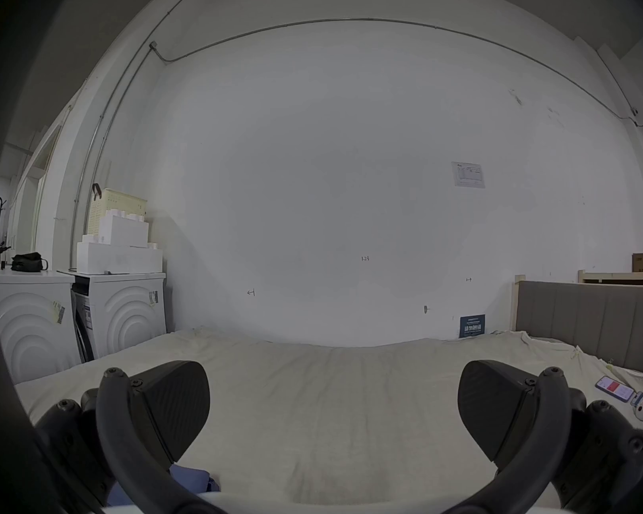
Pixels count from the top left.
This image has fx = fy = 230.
Is the camera more than 70 cm away from point <157, 244>? -> yes
Point <432, 124> and point <227, 409>: which one is nearer to the camera? -> point <227, 409>
Estimate the distance from the camera to point <430, 341>. Measure in centimetres. Leave out the unit. -> 105.1
Depth of point <436, 327> from the viewer (centimetres)? Leave out the unit. -> 110.0
Checking: how far is point <314, 210> from my camera right now (centimetres)? Leave out the unit. -> 122.1
Work out how far point <209, 138> is from the camera's viewpoint. Measure in centimetres. Leave out the unit. -> 134.8
How far would I have to move to get from point <430, 341> to point <314, 210> in a straight line (centimetres)? Leave out the unit. -> 95.1
Could you tell me how far apart point <432, 124> and point <209, 138> really are (centimetres)? Leave out the unit. -> 152.2
